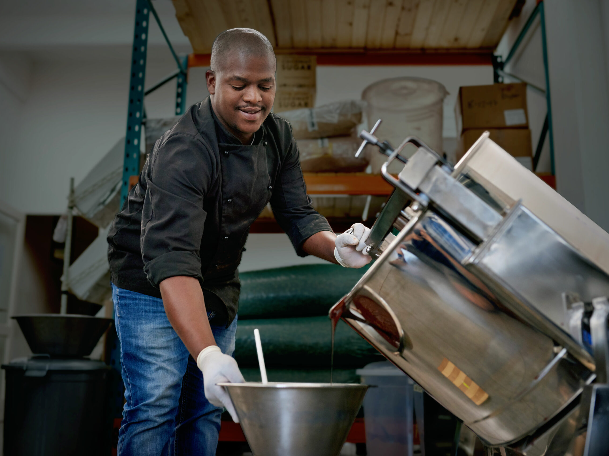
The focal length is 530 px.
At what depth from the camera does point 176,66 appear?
4.21 meters

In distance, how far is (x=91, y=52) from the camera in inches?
157

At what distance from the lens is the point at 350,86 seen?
3.49 metres

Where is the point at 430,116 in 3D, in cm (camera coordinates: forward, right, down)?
(210, 50, -44)

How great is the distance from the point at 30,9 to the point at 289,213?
3539mm

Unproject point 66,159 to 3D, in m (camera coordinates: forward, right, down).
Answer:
(4.02, -1.81, -0.52)

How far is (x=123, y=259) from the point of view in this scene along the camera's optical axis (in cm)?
108

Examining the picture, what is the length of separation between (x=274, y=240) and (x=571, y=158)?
1855mm

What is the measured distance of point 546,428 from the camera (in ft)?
1.99

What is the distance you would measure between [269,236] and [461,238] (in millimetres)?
2798

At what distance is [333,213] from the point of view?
2.70m

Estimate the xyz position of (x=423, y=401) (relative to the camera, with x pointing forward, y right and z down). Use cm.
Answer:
(145, 32, 48)

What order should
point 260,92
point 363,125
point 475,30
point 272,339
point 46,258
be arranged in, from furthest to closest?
point 46,258 > point 363,125 > point 475,30 > point 272,339 > point 260,92

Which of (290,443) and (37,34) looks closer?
(290,443)

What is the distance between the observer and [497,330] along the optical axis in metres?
0.60

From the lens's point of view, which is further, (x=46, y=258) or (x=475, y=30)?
(x=46, y=258)

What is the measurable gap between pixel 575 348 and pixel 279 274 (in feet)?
5.58

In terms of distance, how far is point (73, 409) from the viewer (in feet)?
6.18

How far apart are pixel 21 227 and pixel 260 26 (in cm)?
270

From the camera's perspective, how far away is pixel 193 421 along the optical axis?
1.14 metres

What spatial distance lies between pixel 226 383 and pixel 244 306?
148cm

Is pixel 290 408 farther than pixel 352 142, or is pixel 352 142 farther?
pixel 352 142

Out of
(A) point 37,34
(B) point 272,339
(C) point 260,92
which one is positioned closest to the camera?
(C) point 260,92
